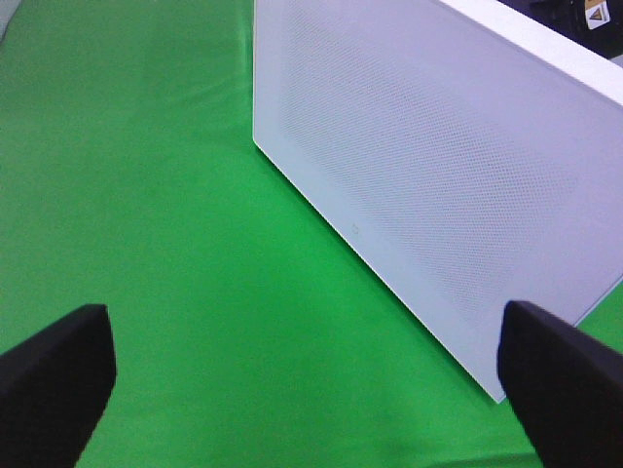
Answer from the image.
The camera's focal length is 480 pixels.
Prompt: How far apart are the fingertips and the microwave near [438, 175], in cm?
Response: 19.9

